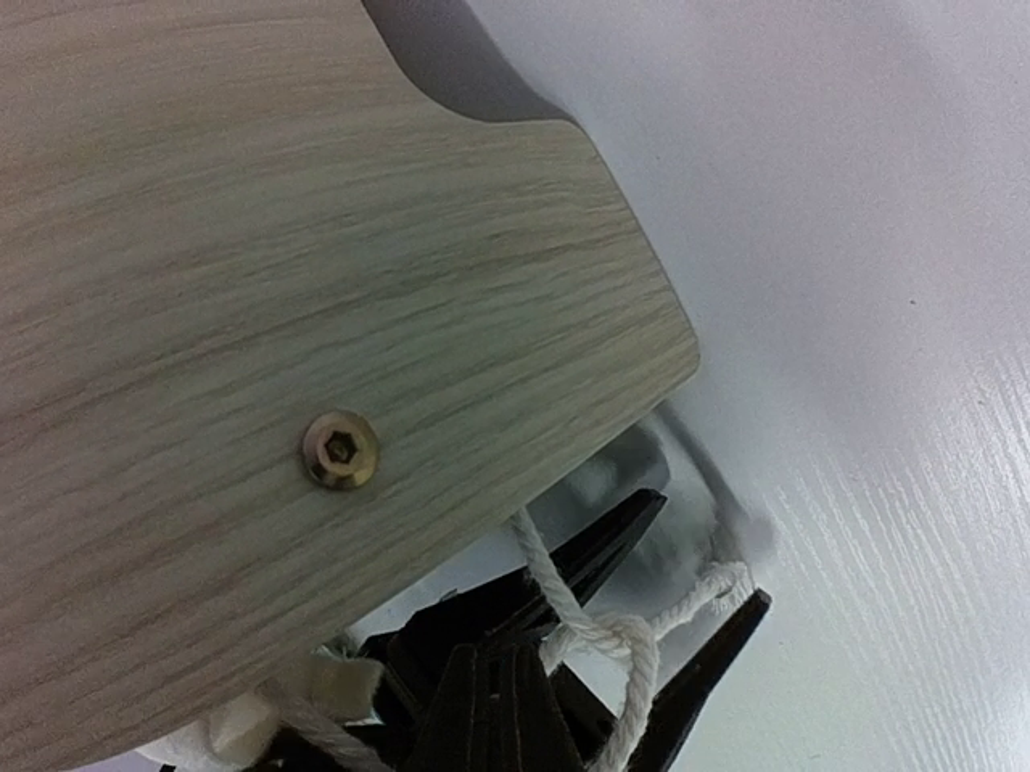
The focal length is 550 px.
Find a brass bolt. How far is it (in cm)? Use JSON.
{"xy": [341, 443], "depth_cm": 8.0}
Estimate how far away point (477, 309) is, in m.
0.10
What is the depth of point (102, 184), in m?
0.07
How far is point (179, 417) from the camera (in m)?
0.07
